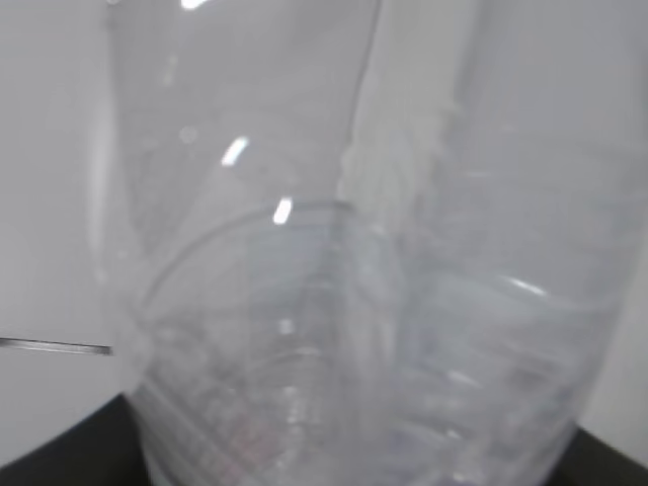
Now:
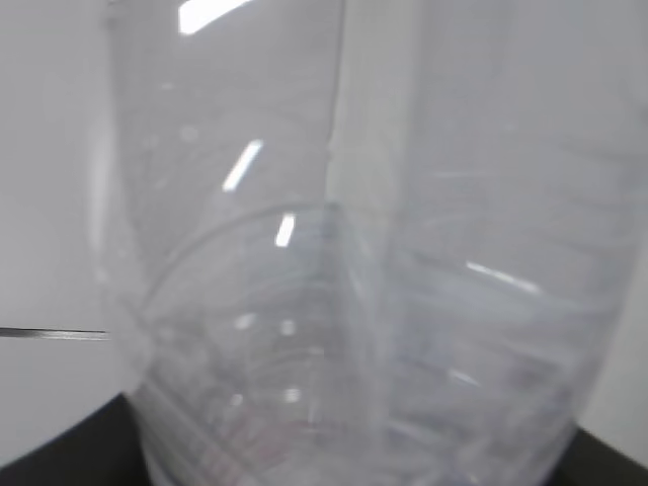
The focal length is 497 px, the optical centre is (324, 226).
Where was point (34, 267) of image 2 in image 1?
[18, 269]
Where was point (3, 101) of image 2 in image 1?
[0, 101]
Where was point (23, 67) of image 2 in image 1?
[23, 68]
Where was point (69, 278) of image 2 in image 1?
[53, 282]
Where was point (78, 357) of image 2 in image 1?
[56, 363]
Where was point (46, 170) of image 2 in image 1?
[38, 172]
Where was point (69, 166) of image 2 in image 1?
[62, 169]
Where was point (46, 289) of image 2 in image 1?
[28, 291]
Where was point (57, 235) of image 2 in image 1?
[44, 237]
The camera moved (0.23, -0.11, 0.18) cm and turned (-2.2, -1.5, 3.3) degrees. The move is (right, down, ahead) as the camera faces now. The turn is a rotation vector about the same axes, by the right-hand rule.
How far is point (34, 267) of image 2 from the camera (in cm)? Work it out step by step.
In image 1: (18, 269)
Lens distortion: small
Corrected for the turn = (18, 269) rotated by (2.2, 1.5, -3.3) degrees = (39, 266)
Parallax in x = 39 - 34 = 5 px, too small to triangulate
Depth by eye ≈ 35.3 cm
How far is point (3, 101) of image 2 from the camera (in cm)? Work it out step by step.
In image 1: (0, 101)
Lens distortion: small
Corrected for the turn = (0, 101) rotated by (2.2, 1.5, -3.3) degrees = (8, 101)
Parallax in x = 8 - 3 = 5 px, too small to triangulate
Depth by eye ≈ 35.2 cm
